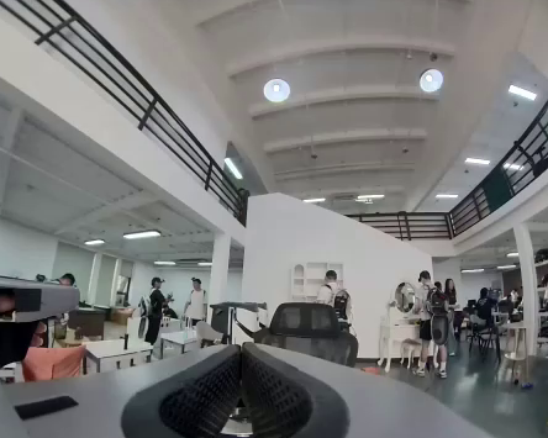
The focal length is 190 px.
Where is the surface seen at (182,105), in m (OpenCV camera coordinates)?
(-1.551, -2.105, 2.926)

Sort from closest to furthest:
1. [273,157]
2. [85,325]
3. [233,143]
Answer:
[85,325] → [233,143] → [273,157]

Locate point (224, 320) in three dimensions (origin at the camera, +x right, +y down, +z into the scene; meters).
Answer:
(-0.681, 1.422, 2.311)

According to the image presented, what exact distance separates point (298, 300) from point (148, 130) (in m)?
3.688

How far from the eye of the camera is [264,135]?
6120 mm

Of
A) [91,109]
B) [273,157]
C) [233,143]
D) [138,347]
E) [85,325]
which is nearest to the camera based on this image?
[91,109]

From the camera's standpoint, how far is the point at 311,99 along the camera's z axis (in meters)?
4.896

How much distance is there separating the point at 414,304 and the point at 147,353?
4.250m

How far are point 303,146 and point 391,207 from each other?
4524mm

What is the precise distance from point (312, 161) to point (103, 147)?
6.460 metres

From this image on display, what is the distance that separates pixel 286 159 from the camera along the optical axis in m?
6.926

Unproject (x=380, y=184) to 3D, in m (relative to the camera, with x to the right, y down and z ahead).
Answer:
(4.363, -1.494, 7.413)

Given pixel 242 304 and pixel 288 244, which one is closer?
pixel 242 304

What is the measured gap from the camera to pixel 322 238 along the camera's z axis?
12.621ft

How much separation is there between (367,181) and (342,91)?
3.770 meters

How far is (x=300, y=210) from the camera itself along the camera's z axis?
4266mm

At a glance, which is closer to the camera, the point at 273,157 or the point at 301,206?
the point at 301,206

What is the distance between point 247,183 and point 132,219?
4.537m

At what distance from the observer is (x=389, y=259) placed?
3392mm

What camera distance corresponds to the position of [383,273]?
129.94 inches

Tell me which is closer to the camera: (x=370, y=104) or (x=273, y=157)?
(x=370, y=104)

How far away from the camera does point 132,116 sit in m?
1.866

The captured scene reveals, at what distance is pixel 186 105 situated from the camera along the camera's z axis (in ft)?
10.066
